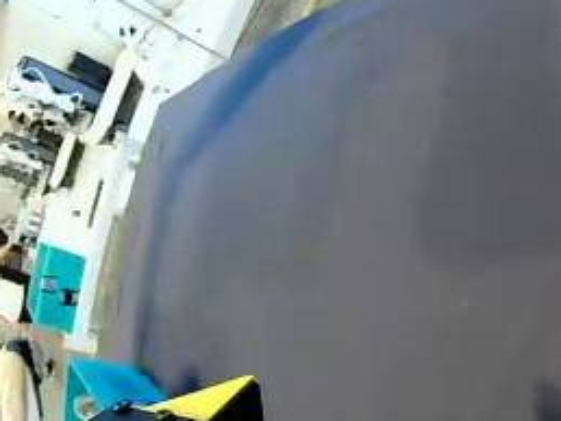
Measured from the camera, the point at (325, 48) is 63.3 centimetres away.
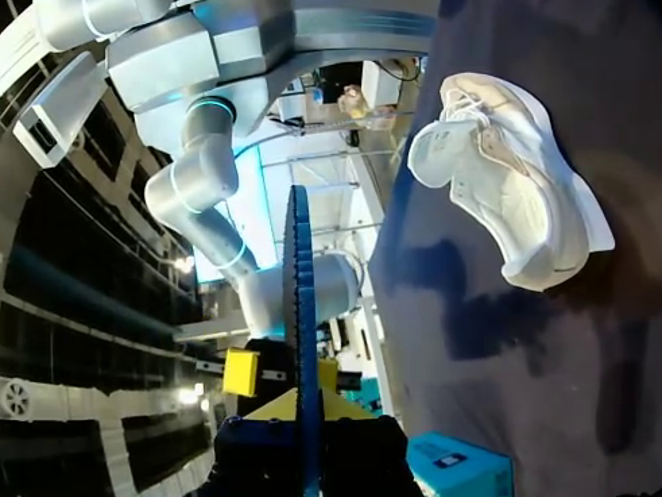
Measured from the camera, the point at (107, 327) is 375.7 centimetres away.
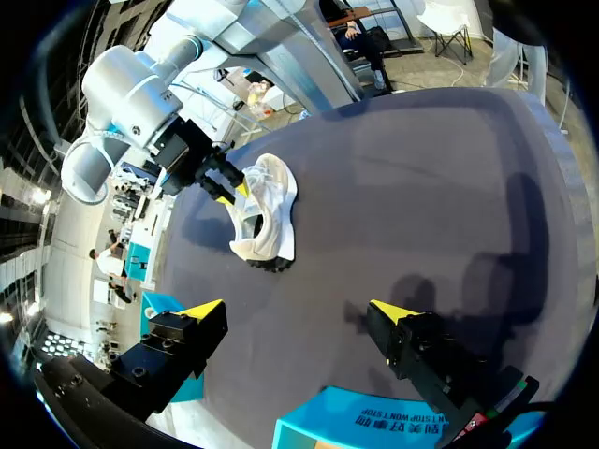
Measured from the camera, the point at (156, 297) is 59.2 centimetres away.
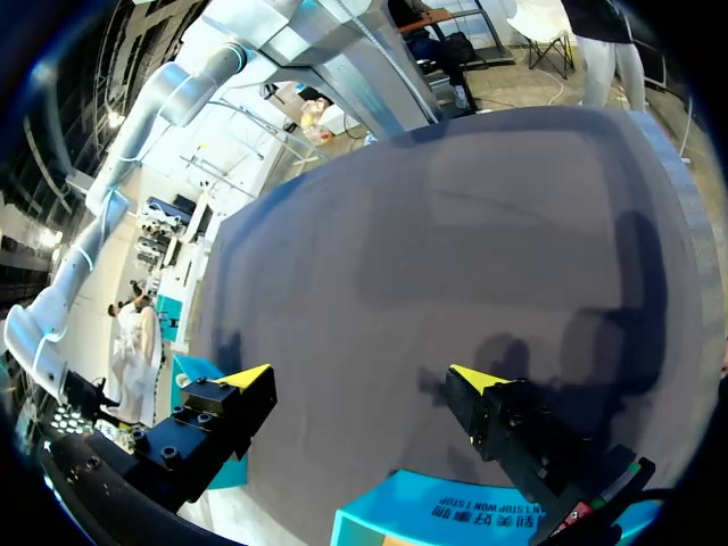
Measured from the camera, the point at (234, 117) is 246.4 centimetres away.
